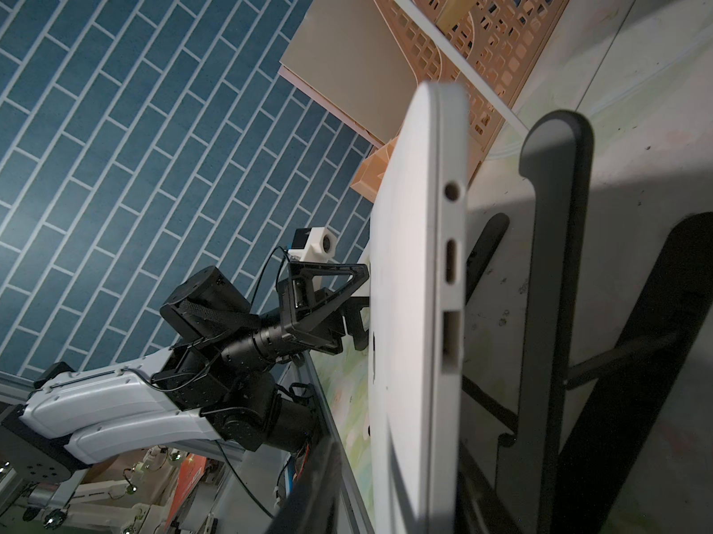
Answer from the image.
(1) Could you check if pixel (521, 502) is closer to the camera than 8.2 cm?
[A] Yes [B] No
Solution: [B]
(2) Estimate the camera's range to pixel (379, 436).
[A] 7.5 cm [B] 12.4 cm
Solution: [B]
(3) Which is closer to where the photo was taken from, pixel (225, 239) or pixel (612, 311)?
[A] pixel (225, 239) [B] pixel (612, 311)
Solution: [B]
(4) Q: distance between pixel (612, 311) and pixel (137, 402)?
[A] 48.3 cm [B] 97.4 cm
Solution: [A]
(5) Guess how far pixel (137, 402) is from the lens.
[A] 37.6 cm [B] 62.9 cm [C] 105.0 cm [D] 22.5 cm
Solution: [A]
(6) Measure how far pixel (225, 239) and pixel (379, 436) are from each other.
[A] 64.2 cm [B] 33.4 cm [C] 123.3 cm [D] 236.9 cm
Solution: [A]
